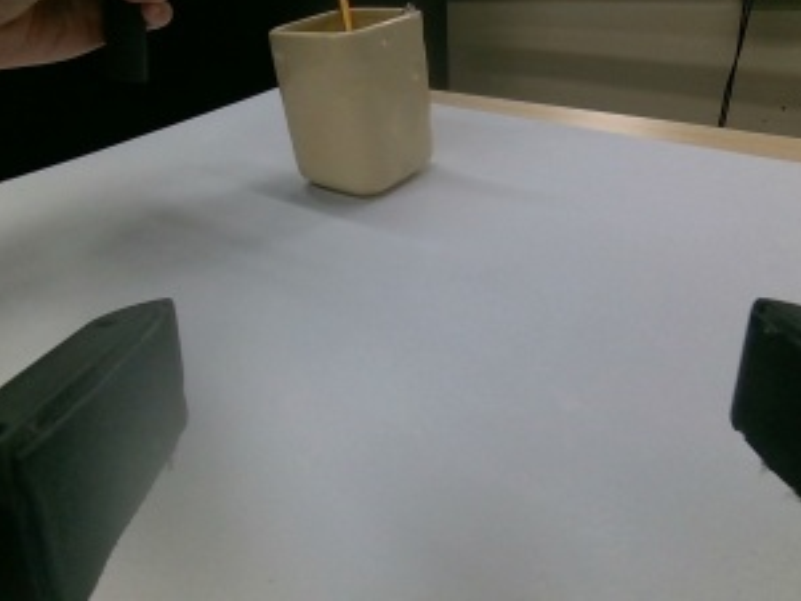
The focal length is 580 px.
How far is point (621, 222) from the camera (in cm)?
33.6
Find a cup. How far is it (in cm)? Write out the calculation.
Pixel: (355, 89)
Edges: (346, 34), (363, 195)
Apparent size = sqrt((363 - 346)^2 + (195 - 34)^2) = 162 px
Physical size: about 10.3 cm
Depth = focal length * physical size / apparent size = 580 * 10.3 / 162 = 36.9 cm
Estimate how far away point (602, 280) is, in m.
0.289
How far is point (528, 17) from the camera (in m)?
1.532
